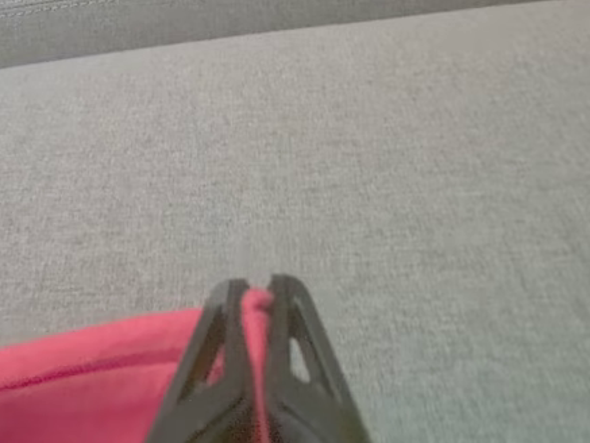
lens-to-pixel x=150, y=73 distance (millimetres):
314
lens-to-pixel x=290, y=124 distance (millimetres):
268
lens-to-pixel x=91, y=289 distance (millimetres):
210
